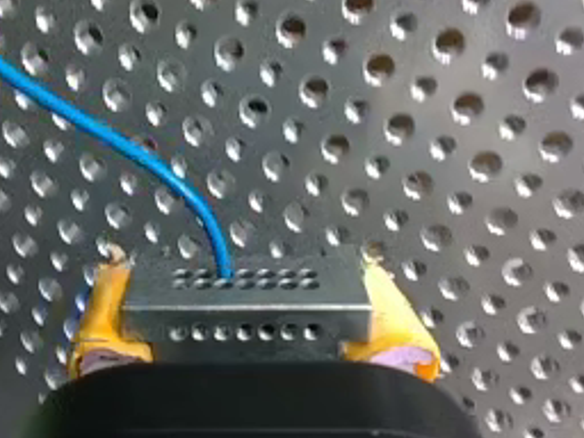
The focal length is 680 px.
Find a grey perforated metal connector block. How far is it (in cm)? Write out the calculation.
Pixel: (279, 313)
Edges: (123, 312), (367, 303)
Apparent span = sqrt((367 - 123)**2 + (312 - 303)**2) = 244 px
Real span ~ 3.9 cm
Distance = focal length * real span / apparent span = 680 * 3.9 / 244 = 10.9 cm
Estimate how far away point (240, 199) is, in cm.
23.0
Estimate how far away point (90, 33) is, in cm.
21.6
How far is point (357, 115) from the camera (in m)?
0.212
